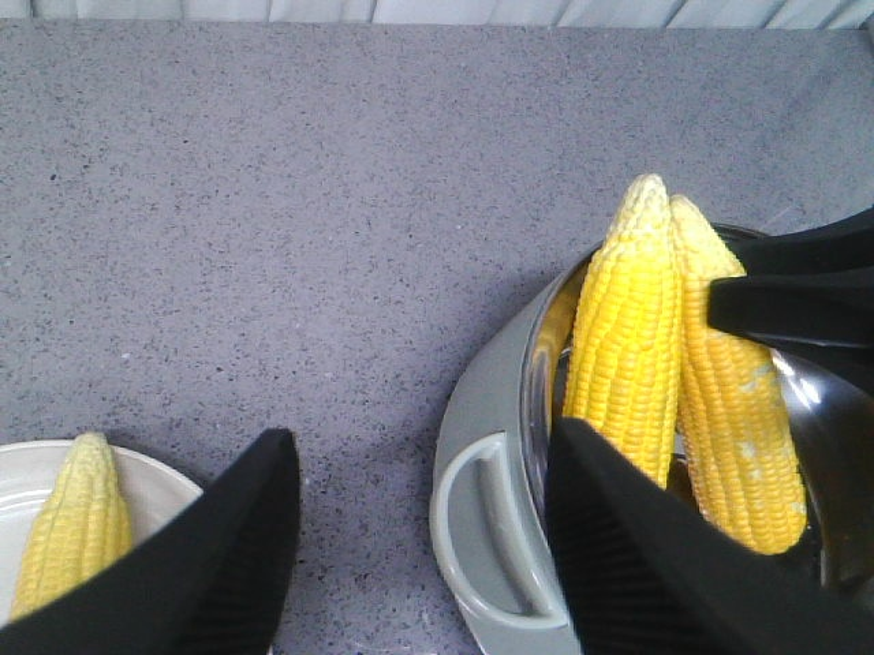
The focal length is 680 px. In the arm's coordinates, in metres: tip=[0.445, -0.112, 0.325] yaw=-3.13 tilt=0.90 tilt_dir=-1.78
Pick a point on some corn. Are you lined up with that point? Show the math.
Corn: pixel (79, 532)
Going straight down, the gripper lands at: (271, 597)
Offset right in the image ≈ -0.086 m
Offset up in the image ≈ 0.020 m
Image right, in the arm's axes = (cos(yaw), sin(yaw)) = (cos(-3.13), sin(-3.13)) = (-1.000, -0.012)
Image up, in the arm's axes = (-sin(yaw), cos(yaw)) = (0.012, -1.000)
Move = offset right · image right + offset up · image up = -0.086 · (-1.000, -0.012) + 0.020 · (0.012, -1.000) = (0.086, -0.019) m
Target = tip + move = (0.445, -0.112) + (0.086, -0.019) = (0.531, -0.131) m
Distance to move = √(0.086² + (-0.019)²) = 0.088 m
Lined up (within 0.02 m)? 0.088 ≥ 0.02, so no
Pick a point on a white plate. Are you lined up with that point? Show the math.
White plate: pixel (156, 490)
Going straight down, the gripper lands at: (271, 597)
Offset right in the image ≈ -0.060 m
Offset up in the image ≈ 0.044 m
Image right, in the arm's axes = (cos(yaw), sin(yaw)) = (cos(-3.13), sin(-3.13)) = (-1.000, -0.012)
Image up, in the arm's axes = (-sin(yaw), cos(yaw)) = (0.012, -1.000)
Move = offset right · image right + offset up · image up = -0.060 · (-1.000, -0.012) + 0.044 · (0.012, -1.000) = (0.061, -0.043) m
Target = tip + move = (0.445, -0.112) + (0.061, -0.043) = (0.506, -0.155) m
Distance to move = √(0.061² + (-0.043)²) = 0.075 m
Lined up (within 0.02 m)? 0.075 ≥ 0.02, so no
